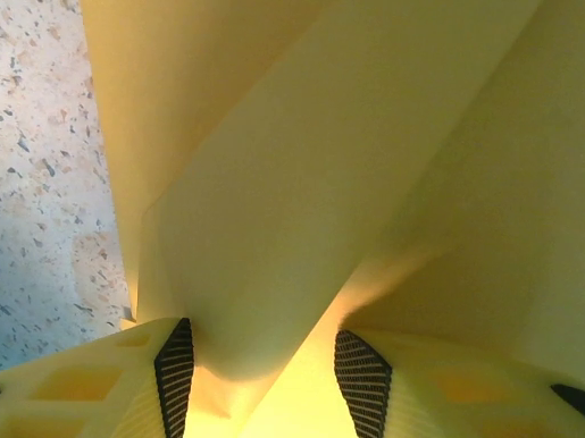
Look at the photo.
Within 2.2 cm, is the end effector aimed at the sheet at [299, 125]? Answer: No.
